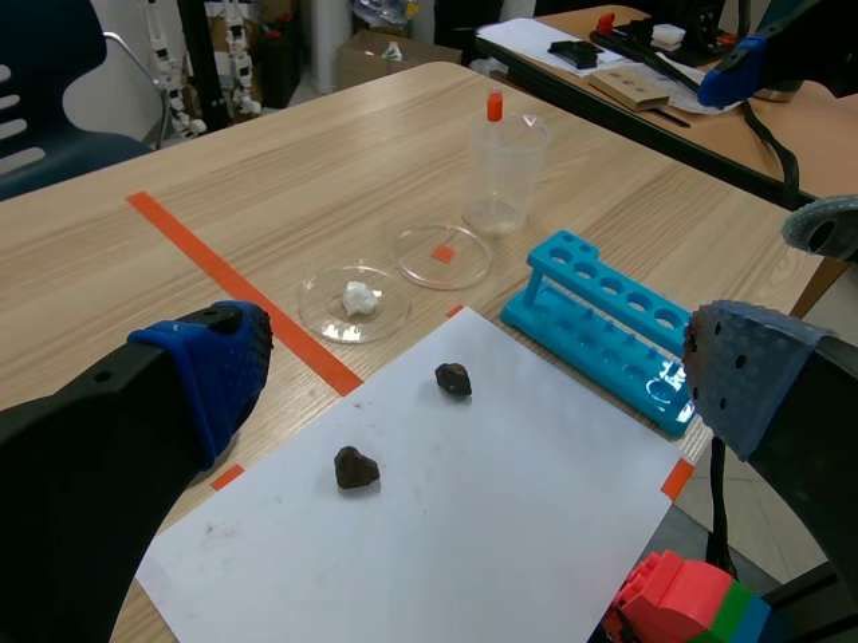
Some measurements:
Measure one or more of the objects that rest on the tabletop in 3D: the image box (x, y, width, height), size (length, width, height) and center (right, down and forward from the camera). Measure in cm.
1. blue test tube rack: [501, 230, 193, 207], [15.9, 8.0, 7.4], [14.6, 0.0, 40.2] cm

